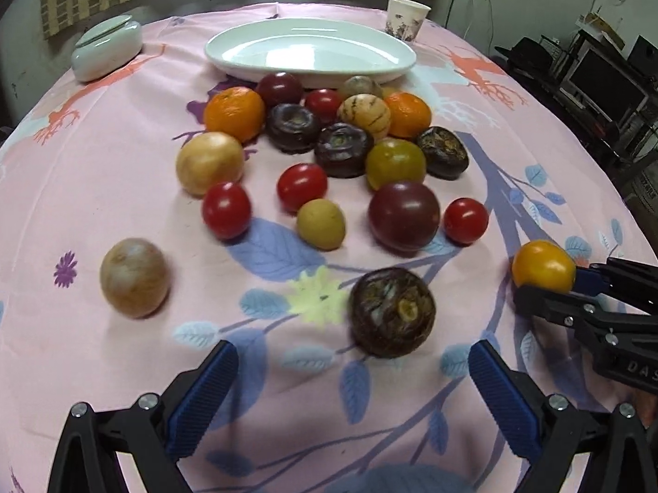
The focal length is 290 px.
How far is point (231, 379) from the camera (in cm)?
10.2
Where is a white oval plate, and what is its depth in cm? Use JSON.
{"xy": [325, 51], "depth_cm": 30.3}
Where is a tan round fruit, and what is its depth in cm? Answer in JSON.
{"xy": [212, 158], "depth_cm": 14.7}
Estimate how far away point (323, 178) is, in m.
0.159
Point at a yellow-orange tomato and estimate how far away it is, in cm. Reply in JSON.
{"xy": [541, 264], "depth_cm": 14.4}
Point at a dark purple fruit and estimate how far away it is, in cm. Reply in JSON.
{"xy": [392, 304], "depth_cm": 12.4}
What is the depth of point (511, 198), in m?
0.216
